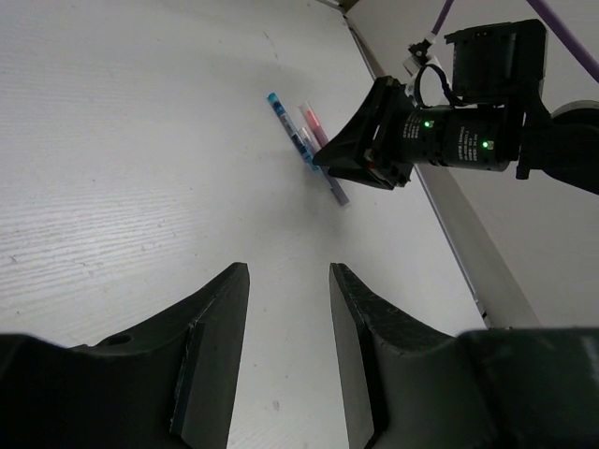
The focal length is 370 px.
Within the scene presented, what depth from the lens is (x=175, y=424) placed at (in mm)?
69

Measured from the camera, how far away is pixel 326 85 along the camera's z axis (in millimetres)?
574

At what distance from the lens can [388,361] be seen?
0.167 feet

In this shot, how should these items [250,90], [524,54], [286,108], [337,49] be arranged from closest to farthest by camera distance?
1. [524,54]
2. [250,90]
3. [286,108]
4. [337,49]

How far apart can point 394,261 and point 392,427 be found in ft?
1.564

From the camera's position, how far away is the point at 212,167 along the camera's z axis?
0.364m

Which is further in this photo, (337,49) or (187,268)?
(337,49)

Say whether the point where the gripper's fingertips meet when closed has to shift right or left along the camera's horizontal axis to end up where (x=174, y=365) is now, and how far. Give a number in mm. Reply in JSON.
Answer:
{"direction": "left", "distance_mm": 17}

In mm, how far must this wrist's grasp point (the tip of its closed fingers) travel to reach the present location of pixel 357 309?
60

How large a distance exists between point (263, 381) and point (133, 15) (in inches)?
14.82

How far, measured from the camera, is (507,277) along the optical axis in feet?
2.265

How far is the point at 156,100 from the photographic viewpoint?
34.7 centimetres

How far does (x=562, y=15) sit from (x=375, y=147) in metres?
0.482

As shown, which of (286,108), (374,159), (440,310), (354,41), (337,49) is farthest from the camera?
(354,41)

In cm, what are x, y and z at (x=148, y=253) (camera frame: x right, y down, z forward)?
(-12.2, 1.9, 29.0)

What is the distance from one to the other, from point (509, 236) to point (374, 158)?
1.445ft

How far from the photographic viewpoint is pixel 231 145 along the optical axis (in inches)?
15.41

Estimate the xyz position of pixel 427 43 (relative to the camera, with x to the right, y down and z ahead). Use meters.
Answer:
(0.137, -0.204, 0.397)

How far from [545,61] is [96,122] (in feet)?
1.192

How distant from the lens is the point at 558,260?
0.641 m

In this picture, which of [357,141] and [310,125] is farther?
[310,125]

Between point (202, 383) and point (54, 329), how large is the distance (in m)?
0.205

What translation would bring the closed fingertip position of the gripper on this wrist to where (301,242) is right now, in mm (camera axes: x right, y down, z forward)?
(5, -2, 261)

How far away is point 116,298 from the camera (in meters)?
0.263

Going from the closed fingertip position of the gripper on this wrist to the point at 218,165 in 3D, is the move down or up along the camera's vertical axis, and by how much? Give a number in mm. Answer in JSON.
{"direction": "up", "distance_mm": 82}

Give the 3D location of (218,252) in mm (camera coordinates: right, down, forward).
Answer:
(-76, 20, 334)
